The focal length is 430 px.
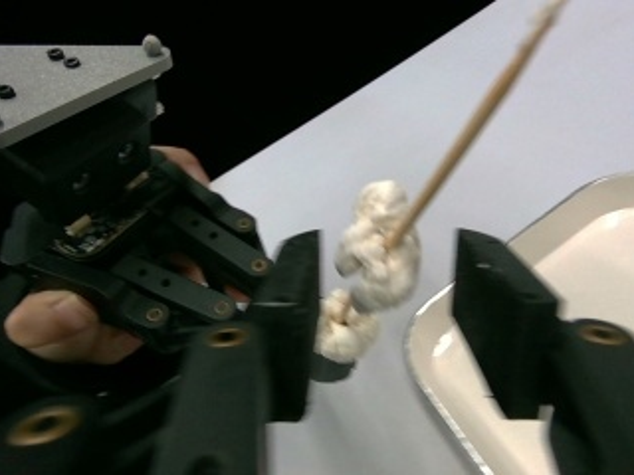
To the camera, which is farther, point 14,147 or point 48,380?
point 48,380

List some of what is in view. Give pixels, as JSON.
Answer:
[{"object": "skewer", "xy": [472, 123]}]

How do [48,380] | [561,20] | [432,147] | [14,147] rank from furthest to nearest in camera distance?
1. [561,20]
2. [432,147]
3. [48,380]
4. [14,147]

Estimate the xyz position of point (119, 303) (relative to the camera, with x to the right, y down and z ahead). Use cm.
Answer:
(-6.7, 2.3, 15.3)

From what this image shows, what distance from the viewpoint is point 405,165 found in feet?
1.096

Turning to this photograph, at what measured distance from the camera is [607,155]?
236mm

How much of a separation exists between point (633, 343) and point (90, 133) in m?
0.153

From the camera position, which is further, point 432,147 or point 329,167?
point 329,167

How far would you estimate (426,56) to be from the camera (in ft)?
1.566

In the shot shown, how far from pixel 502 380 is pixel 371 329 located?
59 millimetres

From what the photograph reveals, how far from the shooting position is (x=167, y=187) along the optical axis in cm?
17.8

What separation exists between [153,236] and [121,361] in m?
0.083

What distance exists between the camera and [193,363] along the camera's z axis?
6.4cm

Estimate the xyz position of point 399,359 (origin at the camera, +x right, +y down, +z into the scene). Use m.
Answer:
(0.041, 0.060, 0.210)

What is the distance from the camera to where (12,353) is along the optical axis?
22.3 centimetres

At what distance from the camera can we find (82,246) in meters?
0.158

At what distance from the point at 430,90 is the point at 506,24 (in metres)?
0.123

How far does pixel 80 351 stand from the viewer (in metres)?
0.195
